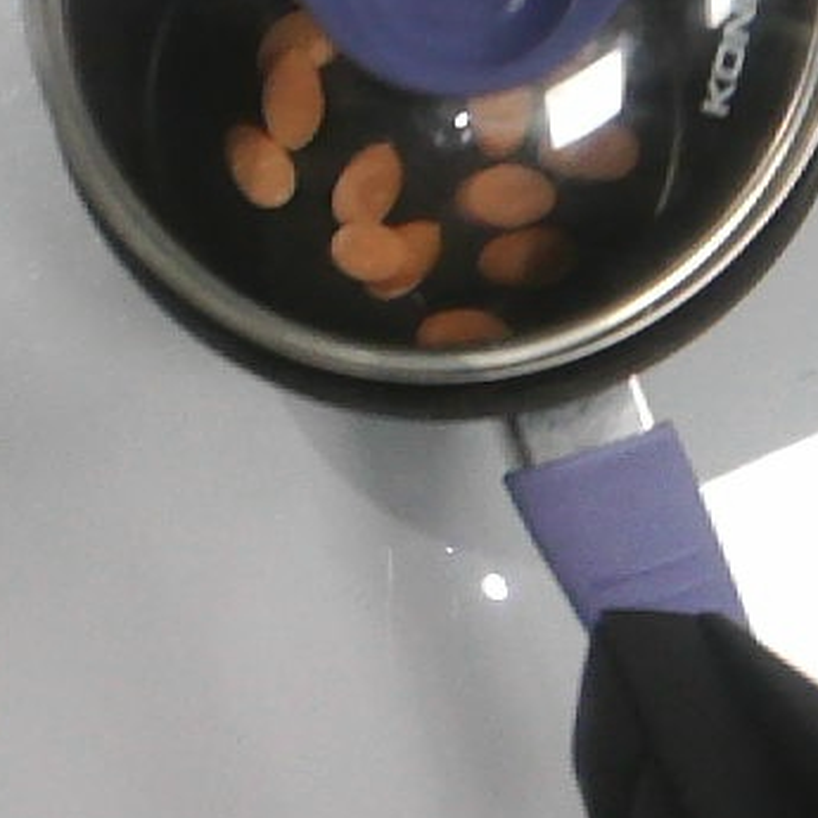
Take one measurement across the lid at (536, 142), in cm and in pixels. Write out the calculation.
Physical span ≈ 15.6 cm
Edges: (62, 142), (816, 142)
Span in pixels = 816 - 62 = 754 px
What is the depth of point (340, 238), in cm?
32.0
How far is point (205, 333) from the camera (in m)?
0.25
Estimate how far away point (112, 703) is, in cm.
34.0
